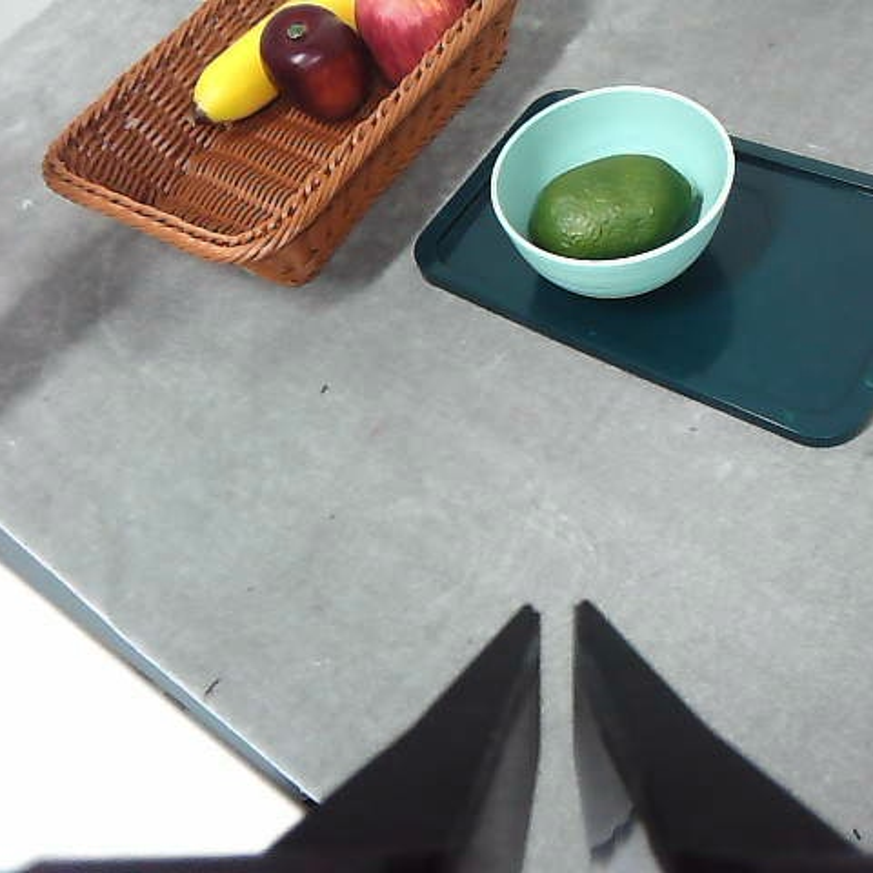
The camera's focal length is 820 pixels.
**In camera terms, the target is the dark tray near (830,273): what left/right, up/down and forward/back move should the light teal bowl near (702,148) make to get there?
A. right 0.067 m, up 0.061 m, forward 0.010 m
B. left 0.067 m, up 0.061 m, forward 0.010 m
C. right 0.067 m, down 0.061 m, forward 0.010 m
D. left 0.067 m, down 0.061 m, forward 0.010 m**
C. right 0.067 m, down 0.061 m, forward 0.010 m

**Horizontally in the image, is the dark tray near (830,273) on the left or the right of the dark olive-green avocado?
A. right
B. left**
A. right

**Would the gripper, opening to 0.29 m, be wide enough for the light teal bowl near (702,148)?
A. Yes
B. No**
A. Yes

